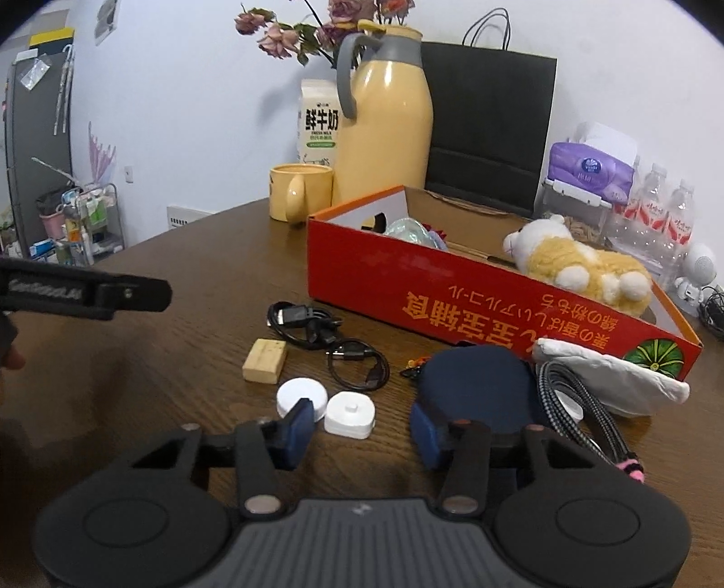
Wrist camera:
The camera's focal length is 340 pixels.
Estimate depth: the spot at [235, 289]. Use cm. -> 29.9 centimetres
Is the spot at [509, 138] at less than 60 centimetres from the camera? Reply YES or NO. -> YES
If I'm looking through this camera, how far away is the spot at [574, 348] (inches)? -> 6.8 inches
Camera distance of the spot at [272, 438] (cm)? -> 9.2 centimetres
